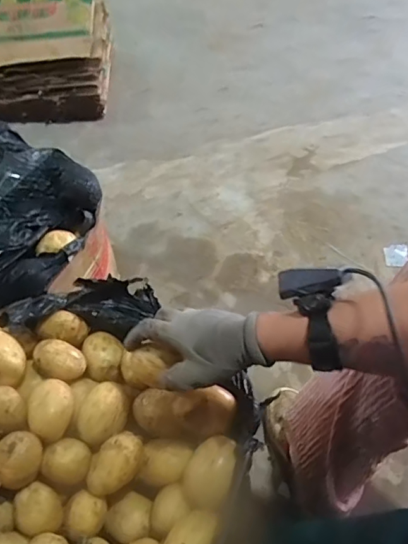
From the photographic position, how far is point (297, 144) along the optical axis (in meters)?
1.48

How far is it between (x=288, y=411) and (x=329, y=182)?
2.594 ft

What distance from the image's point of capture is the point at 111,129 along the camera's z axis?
1529 mm

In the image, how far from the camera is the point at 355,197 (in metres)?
1.31

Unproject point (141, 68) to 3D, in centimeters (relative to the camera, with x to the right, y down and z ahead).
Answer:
(-21.3, -69.3, 178.7)

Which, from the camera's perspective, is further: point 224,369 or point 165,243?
point 165,243

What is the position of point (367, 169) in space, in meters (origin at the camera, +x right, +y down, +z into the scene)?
(0.468, -0.282, 1.379)

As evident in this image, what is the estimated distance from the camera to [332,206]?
128.5 centimetres

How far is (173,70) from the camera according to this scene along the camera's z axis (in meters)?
1.76

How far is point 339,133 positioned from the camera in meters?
1.52

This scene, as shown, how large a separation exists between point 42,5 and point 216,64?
1.901ft

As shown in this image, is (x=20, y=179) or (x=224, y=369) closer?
(x=224, y=369)

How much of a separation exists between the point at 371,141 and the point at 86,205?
104.7 centimetres

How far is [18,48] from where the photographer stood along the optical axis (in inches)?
59.64

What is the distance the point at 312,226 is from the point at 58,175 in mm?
652

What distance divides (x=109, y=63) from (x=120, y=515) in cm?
152.8

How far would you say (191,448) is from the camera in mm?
587

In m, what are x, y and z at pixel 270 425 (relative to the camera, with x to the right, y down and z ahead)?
(0.121, 0.282, 0.817)

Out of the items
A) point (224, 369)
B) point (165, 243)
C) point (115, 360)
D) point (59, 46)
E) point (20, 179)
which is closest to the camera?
point (224, 369)

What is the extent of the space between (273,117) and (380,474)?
1.31m

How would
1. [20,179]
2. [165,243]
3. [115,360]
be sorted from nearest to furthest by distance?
[115,360]
[20,179]
[165,243]

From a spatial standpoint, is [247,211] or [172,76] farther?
[172,76]

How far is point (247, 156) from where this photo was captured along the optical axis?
144.5 centimetres
